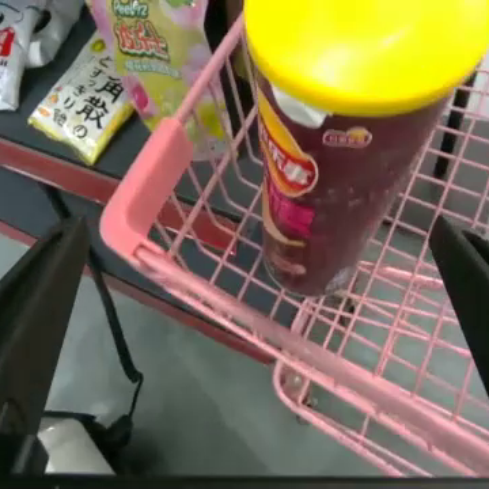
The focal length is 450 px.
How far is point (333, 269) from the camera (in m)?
0.241
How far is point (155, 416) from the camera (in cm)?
97.9
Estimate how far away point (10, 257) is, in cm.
114.9
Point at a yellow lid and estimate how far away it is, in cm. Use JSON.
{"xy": [366, 56], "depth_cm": 11.6}
